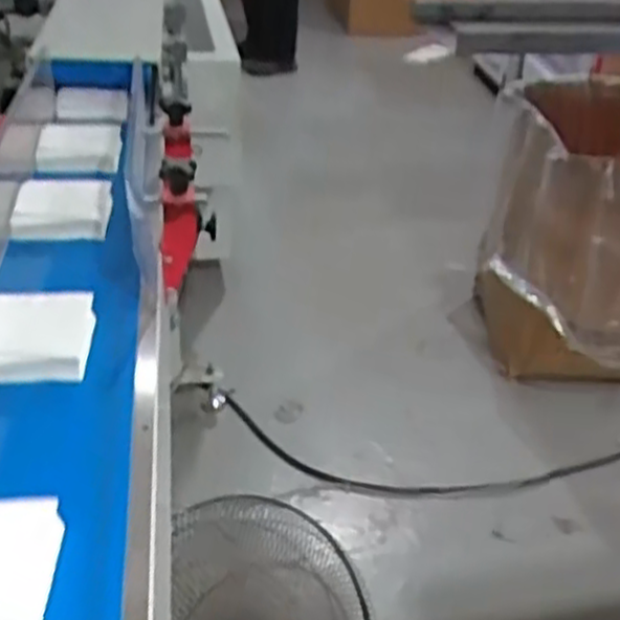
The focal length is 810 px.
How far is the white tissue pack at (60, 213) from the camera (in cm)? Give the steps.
Edge pixels: (12, 209), (112, 208)
Physical size ≈ 11.9 cm
Size in the image = sqrt((112 - 12)^2 + (209 - 208)^2) = 100 px
Depth = focal length * physical size / size in the image = 810 * 11.9 / 100 = 96.4 cm
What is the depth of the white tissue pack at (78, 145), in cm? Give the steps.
Edge pixels: (36, 147), (122, 148)
Physical size ≈ 11.9 cm
Size in the image = sqrt((122 - 36)^2 + (148 - 147)^2) = 86 px
Depth = focal length * physical size / size in the image = 810 * 11.9 / 86 = 112.1 cm
